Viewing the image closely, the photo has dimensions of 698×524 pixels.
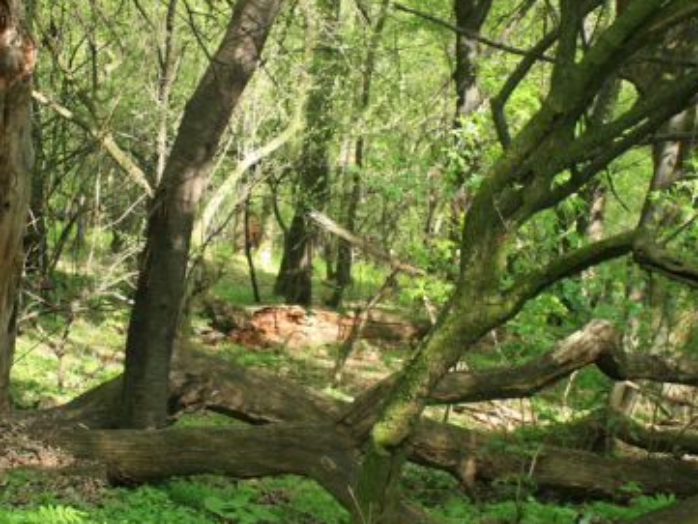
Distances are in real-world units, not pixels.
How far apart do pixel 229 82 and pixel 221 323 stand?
32.8ft

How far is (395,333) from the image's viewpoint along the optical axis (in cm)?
1888

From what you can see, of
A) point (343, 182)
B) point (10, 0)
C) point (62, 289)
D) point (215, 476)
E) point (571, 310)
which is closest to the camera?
point (10, 0)

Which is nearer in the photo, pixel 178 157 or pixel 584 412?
pixel 178 157

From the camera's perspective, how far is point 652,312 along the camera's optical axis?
1072 centimetres

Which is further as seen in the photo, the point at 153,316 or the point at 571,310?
the point at 571,310

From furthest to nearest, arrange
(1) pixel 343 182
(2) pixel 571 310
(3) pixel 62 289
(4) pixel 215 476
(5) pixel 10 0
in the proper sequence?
(1) pixel 343 182 > (3) pixel 62 289 > (2) pixel 571 310 > (4) pixel 215 476 > (5) pixel 10 0

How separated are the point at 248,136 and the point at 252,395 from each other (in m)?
4.87

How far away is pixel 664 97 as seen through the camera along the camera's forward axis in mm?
5259

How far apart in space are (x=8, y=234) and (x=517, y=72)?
13.2 ft

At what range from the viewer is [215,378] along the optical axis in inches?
361

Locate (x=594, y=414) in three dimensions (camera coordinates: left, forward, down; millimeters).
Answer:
(-2586, 10706, 1607)

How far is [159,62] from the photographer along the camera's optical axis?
1140cm

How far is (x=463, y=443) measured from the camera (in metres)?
9.42

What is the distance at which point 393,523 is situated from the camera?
240 inches

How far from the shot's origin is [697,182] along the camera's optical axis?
34.1 ft

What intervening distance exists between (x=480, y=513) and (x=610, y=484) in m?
1.38

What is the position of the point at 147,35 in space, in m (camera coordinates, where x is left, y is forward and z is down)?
(2.55, 12.36, -2.87)

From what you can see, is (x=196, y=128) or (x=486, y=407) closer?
(x=196, y=128)

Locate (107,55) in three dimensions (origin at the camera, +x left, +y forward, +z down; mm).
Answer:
(3329, 13405, -2849)

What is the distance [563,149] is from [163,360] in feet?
13.8

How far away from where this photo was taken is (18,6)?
722cm

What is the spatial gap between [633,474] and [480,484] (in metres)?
1.42
